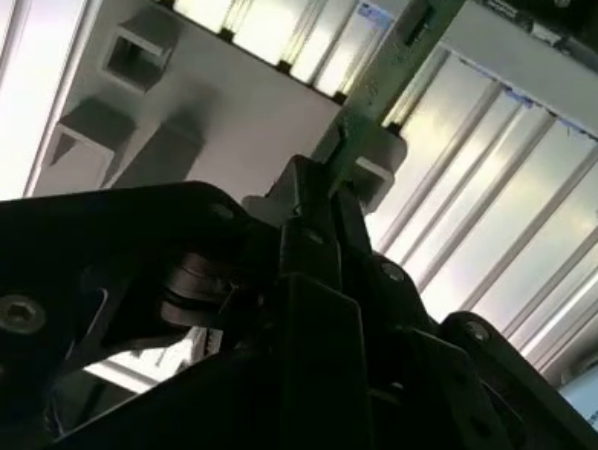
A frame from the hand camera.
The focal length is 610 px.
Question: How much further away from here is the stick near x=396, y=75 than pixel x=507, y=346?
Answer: ~0.039 metres

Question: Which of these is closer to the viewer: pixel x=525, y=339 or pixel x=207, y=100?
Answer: pixel x=207, y=100

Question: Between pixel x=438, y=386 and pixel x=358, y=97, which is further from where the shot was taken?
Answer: pixel x=358, y=97

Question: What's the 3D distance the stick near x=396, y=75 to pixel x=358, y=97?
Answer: ~0.013 metres

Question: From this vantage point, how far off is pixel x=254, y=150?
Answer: ~0.387 metres

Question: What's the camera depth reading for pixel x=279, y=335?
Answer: ~0.086 metres

